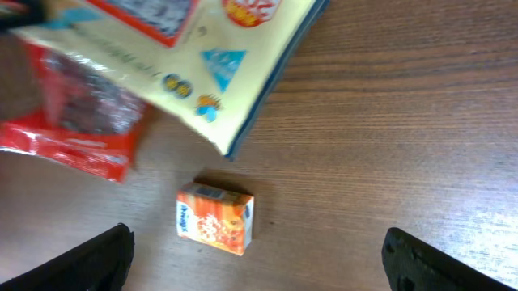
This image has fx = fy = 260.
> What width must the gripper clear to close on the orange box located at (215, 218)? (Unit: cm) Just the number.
7.8
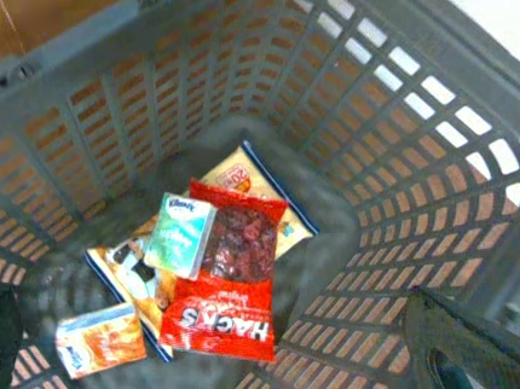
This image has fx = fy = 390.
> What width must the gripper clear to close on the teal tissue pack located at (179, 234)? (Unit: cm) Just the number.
5.0
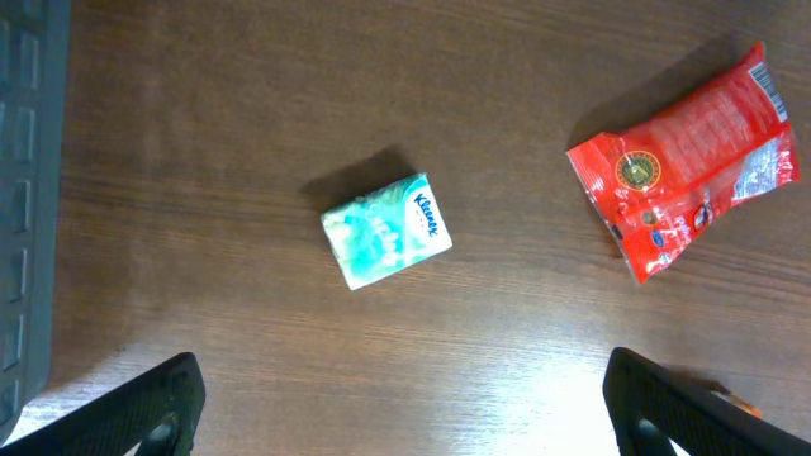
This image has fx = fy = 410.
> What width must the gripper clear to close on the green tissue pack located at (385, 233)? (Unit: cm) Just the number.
7.3
